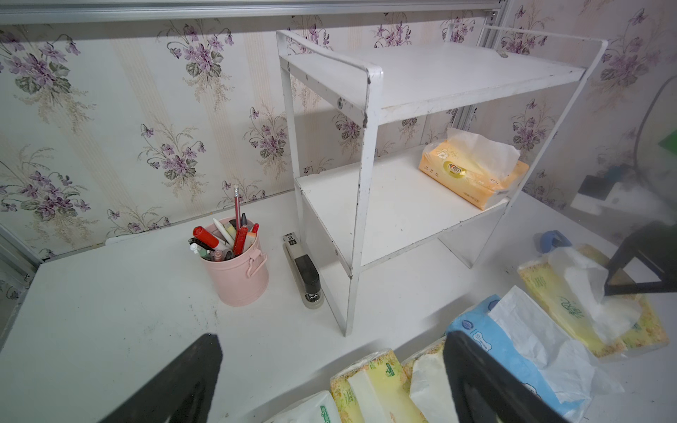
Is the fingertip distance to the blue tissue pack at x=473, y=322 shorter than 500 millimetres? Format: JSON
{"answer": true}
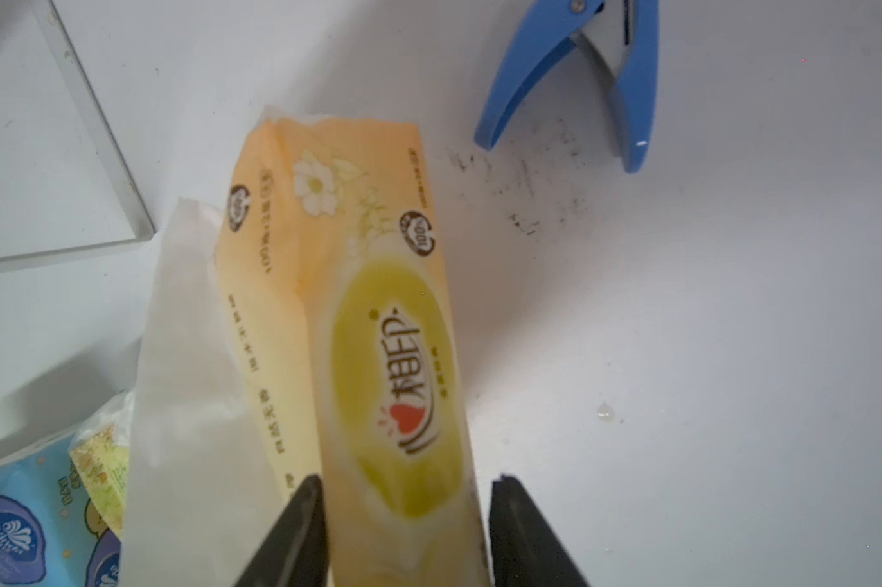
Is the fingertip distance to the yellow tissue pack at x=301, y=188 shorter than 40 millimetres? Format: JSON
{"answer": false}
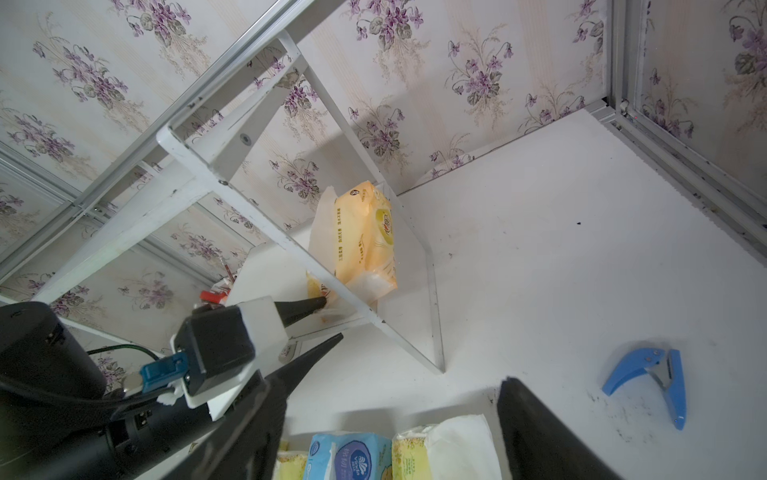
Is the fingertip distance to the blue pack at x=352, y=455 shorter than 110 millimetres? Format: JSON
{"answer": false}
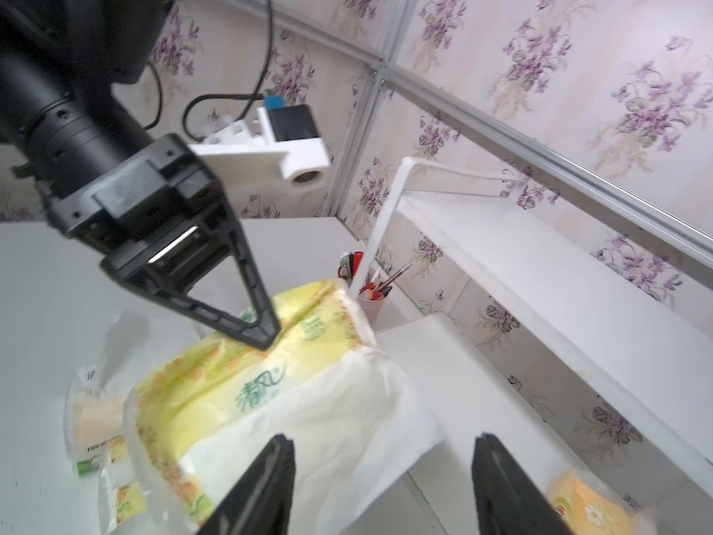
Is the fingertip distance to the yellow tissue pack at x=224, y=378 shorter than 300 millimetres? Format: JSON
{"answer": true}
